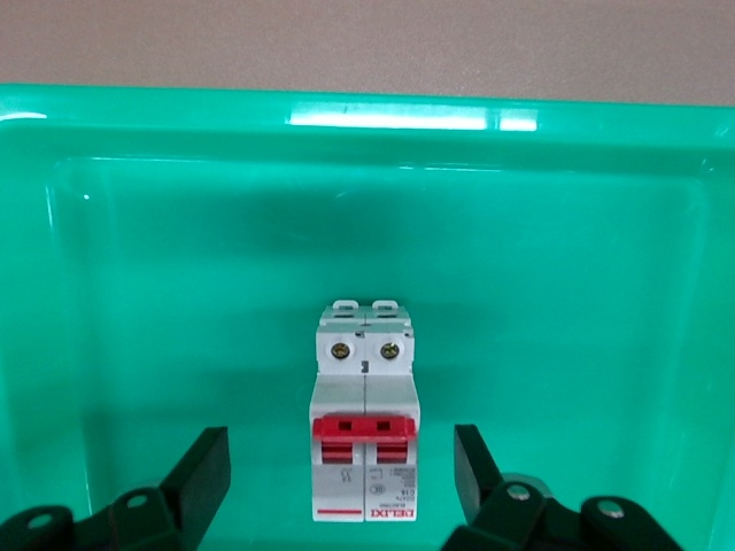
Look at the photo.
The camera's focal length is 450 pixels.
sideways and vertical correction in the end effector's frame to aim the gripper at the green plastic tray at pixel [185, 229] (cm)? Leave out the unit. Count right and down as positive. (-6.9, -7.7)
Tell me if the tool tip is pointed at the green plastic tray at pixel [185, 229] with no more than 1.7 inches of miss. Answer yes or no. no
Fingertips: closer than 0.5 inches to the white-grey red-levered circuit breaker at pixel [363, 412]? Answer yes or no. no
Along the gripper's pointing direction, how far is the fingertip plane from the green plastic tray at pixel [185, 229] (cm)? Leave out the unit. 3.9
